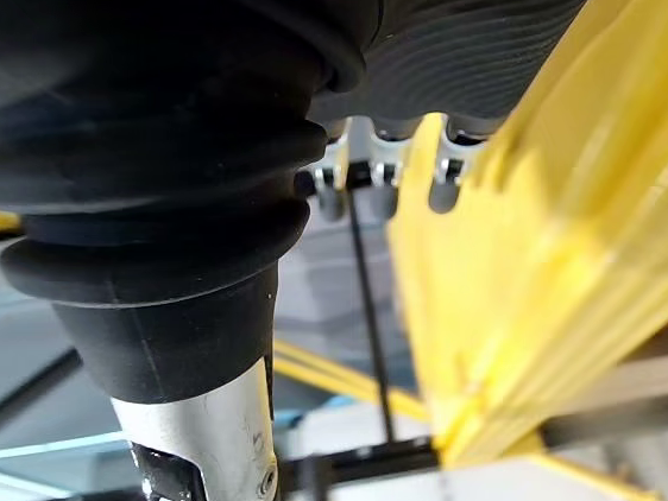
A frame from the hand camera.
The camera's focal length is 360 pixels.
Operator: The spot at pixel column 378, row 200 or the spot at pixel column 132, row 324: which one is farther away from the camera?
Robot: spot at pixel column 378, row 200
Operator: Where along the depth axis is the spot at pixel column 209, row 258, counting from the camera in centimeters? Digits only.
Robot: 6.4
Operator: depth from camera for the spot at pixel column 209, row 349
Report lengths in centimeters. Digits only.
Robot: 8.0
